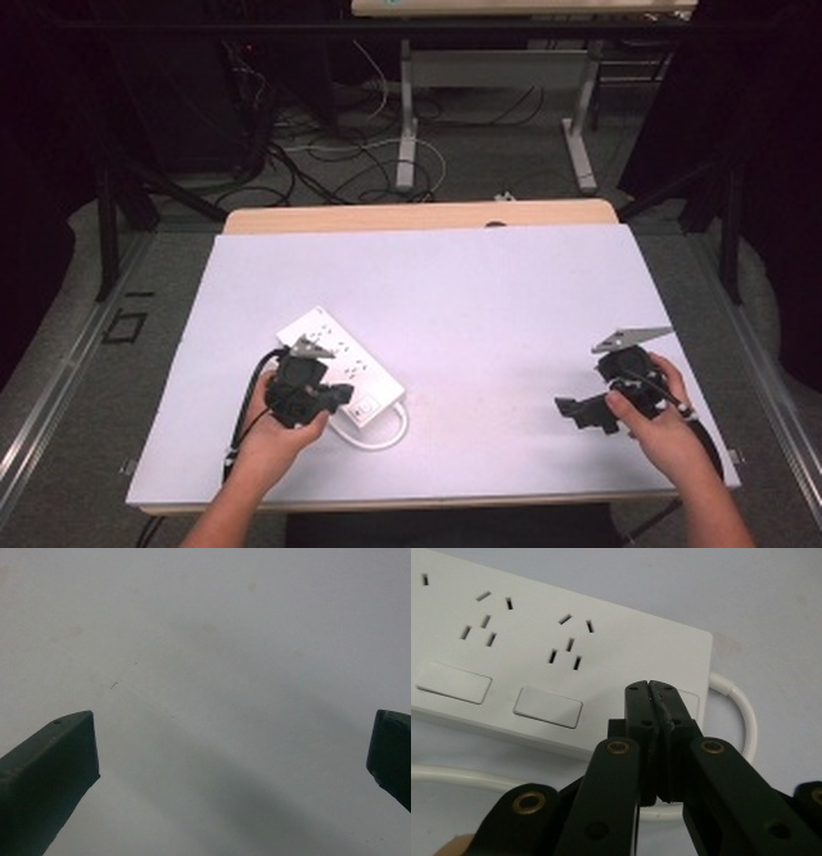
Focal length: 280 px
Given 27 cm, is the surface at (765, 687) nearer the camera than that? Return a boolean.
true
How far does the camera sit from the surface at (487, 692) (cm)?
~13.2 cm
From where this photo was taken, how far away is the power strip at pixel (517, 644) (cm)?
~14.2 cm
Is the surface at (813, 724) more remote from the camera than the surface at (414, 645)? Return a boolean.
true
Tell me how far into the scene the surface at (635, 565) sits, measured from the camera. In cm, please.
~20.2 cm
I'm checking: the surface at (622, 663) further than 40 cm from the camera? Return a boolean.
false
